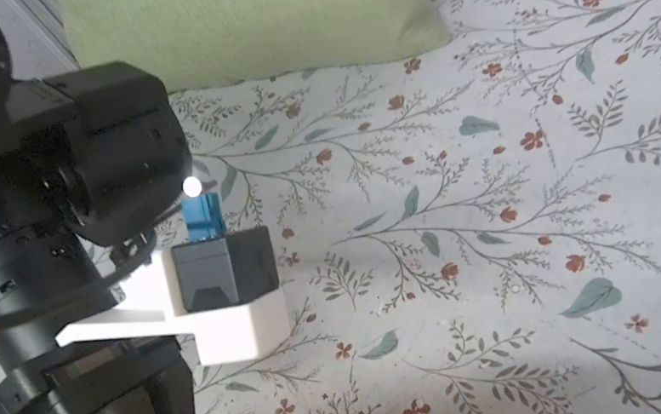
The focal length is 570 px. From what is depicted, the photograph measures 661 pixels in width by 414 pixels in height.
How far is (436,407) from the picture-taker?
13.22 inches

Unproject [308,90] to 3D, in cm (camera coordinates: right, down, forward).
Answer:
(-2.1, -10.1, 56.2)

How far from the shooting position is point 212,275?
224mm

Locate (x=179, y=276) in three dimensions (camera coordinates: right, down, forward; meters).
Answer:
(-0.062, 0.027, 0.230)

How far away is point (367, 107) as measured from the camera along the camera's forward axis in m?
0.51

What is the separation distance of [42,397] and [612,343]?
11.44 inches

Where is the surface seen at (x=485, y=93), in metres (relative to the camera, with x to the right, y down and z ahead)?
(0.122, -0.081, 0.463)

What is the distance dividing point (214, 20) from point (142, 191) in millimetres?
292

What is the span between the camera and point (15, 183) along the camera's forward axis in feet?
0.85

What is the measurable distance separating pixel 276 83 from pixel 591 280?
1.184 ft

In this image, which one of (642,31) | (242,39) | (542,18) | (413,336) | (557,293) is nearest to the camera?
(557,293)

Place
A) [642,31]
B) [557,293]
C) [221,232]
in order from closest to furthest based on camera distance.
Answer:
[221,232] < [557,293] < [642,31]

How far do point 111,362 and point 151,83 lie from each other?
131 millimetres

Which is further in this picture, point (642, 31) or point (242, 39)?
point (242, 39)

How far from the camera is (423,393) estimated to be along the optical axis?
1.129 feet

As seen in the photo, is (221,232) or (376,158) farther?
(376,158)

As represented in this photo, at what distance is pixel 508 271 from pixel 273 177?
229 millimetres

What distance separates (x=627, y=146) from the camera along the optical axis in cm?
38.3

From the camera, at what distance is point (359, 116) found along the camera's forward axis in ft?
1.68

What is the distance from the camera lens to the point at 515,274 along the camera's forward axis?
36.5 cm

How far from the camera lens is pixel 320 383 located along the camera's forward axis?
1.240ft

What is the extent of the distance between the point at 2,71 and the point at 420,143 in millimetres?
307
